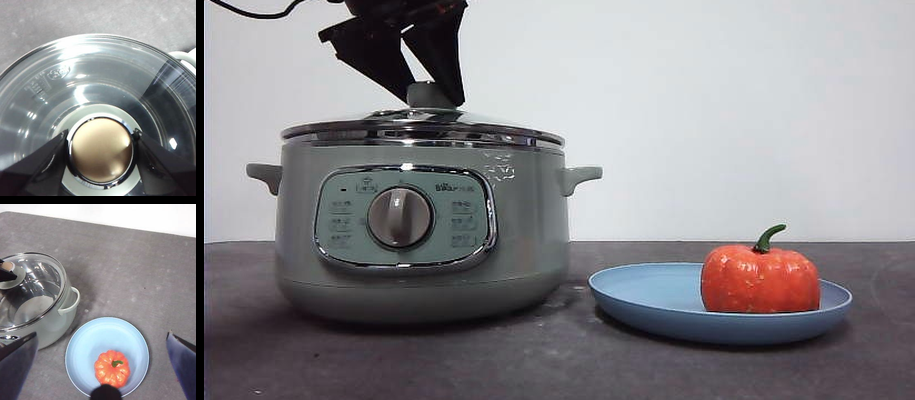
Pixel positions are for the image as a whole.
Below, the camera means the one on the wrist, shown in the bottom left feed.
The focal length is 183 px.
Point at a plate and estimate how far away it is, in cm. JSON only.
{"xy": [92, 343], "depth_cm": 48.0}
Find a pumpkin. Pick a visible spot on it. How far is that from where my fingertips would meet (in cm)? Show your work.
Where the fingertips would meet: pixel (102, 336), depth ~ 13.4 cm
Pumpkin: pixel (112, 368), depth ~ 39.0 cm
Ahead = object depth - fingertip depth = 39.0 - 13.4 = 25.6 cm
Right of the fingertips ~ 2.0 cm
Down from the fingertips ~ 11.6 cm
Total distance = sqrt(ahead**2 + right**2 + down**2) = sqrt(25.6**2 + 2.0**2 + 11.6**2) = 28.2 cm
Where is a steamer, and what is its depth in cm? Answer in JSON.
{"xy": [57, 322], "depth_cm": 42.7}
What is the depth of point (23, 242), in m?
0.745
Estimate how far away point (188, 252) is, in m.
0.646
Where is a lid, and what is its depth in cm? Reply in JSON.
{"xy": [38, 298], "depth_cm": 54.4}
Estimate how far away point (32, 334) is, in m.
0.119
